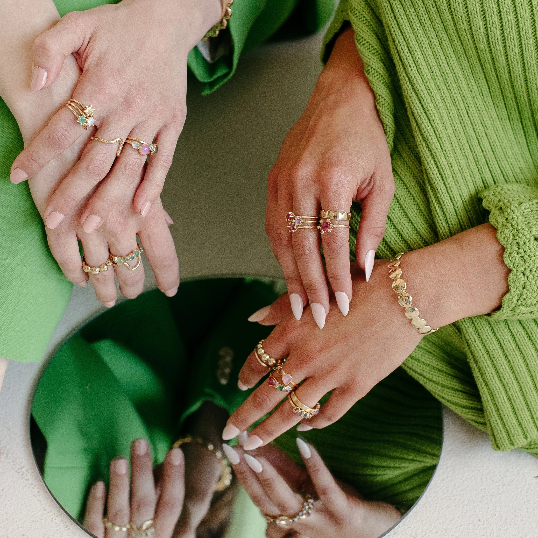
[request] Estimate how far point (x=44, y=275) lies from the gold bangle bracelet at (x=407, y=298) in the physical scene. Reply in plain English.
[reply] Going straight from the gold bangle bracelet at (x=407, y=298) to point (x=44, y=275) covers 0.219 metres.
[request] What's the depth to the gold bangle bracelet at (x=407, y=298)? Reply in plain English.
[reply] The gold bangle bracelet at (x=407, y=298) lies at roughly 0.481 metres from the camera.
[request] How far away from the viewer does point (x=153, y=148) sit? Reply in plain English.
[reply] Relative to the camera, point (x=153, y=148) sits at a depth of 0.512 metres.
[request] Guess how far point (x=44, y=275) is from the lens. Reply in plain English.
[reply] From where the picture was taken, point (x=44, y=275) is about 0.527 metres away.
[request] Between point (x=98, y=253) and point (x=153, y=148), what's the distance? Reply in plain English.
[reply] Between point (x=98, y=253) and point (x=153, y=148), the distance is 0.071 metres.
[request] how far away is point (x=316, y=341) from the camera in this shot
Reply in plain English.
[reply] The estimated depth of point (x=316, y=341) from the camera is 0.495 metres.
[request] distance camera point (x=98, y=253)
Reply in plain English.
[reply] Point (x=98, y=253) sits 0.521 metres from the camera.
